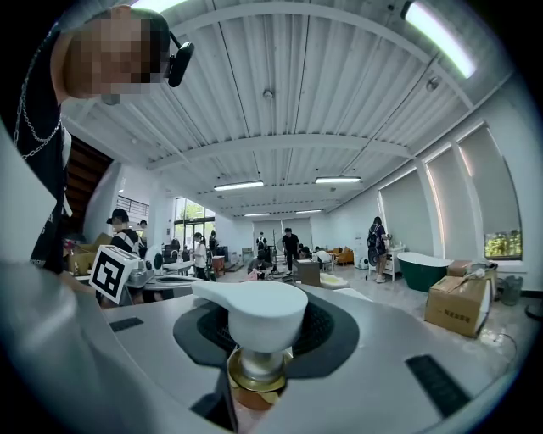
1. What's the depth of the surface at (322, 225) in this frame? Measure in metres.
About 5.479 metres.
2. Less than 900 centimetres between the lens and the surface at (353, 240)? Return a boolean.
True
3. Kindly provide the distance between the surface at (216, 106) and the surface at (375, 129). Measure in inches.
About 97.5 inches.
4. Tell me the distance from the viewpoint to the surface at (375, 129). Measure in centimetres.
About 152.9 centimetres.
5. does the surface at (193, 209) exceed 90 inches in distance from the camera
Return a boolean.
True
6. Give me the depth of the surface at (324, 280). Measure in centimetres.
About 273.7 centimetres.
